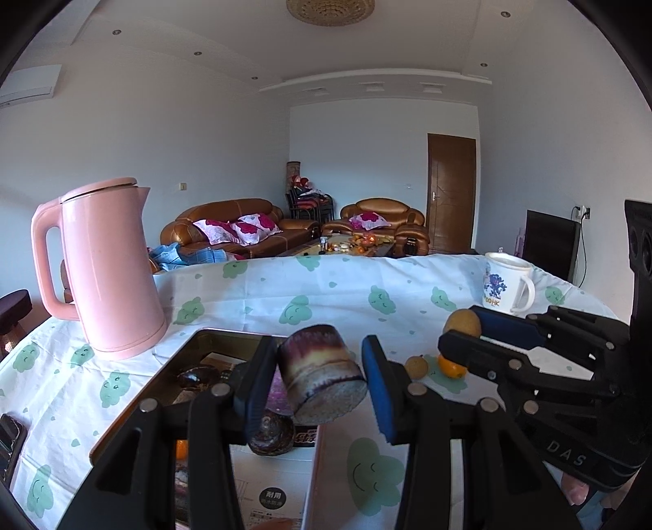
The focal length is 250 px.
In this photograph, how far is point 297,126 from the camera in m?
4.166

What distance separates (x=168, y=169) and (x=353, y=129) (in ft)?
10.448

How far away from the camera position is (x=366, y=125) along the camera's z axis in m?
3.757

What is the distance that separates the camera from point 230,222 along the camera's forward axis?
8.933 feet

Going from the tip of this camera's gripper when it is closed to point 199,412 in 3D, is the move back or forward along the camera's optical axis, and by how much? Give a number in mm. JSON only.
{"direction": "back", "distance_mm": 68}

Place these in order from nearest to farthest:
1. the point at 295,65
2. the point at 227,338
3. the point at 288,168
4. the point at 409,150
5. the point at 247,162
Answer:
the point at 227,338
the point at 295,65
the point at 247,162
the point at 409,150
the point at 288,168

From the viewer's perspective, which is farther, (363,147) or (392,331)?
(363,147)

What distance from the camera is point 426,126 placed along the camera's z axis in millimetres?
3416

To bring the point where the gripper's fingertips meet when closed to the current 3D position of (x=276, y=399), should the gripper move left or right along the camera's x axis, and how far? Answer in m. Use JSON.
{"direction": "left", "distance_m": 0.029}

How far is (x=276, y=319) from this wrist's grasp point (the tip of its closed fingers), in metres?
0.248

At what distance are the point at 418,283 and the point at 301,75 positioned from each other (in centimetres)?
400.0

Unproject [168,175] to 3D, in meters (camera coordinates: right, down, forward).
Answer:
(-1.663, -1.143, 2.206)

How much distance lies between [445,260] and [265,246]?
2.246 metres

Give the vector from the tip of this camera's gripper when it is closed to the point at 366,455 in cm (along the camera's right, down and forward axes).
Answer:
(3.7, 10.3, 2.6)

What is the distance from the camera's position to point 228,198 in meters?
3.158

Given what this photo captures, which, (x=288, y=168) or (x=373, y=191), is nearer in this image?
(x=373, y=191)

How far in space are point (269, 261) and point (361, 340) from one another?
21.9 cm

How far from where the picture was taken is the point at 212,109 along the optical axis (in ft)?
8.241

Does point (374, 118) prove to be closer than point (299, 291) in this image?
No

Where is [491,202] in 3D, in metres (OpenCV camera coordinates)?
(2.572, -1.134, 2.937)

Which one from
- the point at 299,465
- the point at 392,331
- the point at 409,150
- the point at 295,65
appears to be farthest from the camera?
the point at 409,150

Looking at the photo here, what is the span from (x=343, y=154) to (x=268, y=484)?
462.0 centimetres

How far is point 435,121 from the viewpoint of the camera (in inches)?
130.65

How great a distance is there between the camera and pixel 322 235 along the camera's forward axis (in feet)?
11.786

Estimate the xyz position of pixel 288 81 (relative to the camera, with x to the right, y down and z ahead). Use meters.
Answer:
(-0.484, -3.148, 3.032)

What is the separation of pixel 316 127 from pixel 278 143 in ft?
2.608

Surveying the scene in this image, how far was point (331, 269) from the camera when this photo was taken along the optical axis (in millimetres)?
439
